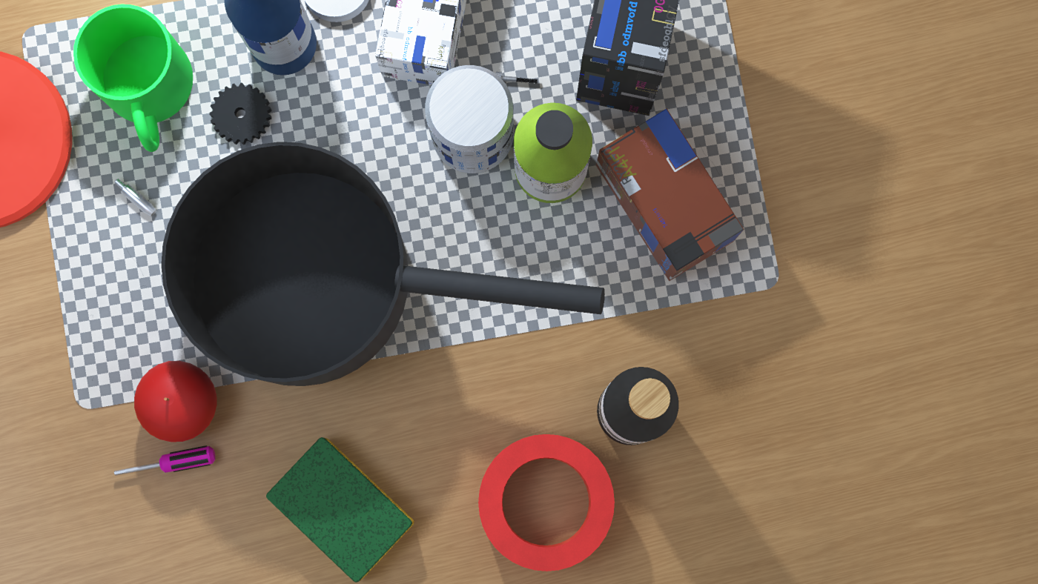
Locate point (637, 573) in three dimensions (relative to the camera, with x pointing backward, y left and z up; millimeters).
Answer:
(-1509, -103, -247)

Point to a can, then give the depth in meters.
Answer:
(470,118), 1.441 meters

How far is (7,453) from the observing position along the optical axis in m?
1.52

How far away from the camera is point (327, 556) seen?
147.9 cm

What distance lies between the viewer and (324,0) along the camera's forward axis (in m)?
1.55

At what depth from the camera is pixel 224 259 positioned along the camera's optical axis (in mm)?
1535

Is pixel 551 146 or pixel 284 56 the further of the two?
pixel 284 56

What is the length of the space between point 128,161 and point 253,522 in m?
0.34

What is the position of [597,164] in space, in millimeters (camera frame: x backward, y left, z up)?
(-1538, -70, 113)

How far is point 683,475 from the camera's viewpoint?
59.79 inches

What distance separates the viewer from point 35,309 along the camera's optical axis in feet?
5.04

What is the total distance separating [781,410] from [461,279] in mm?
321

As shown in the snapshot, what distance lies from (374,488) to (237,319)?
0.645 ft

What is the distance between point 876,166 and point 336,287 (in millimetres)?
495

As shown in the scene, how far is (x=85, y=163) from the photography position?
5.083ft

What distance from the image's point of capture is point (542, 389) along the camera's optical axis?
5.011ft
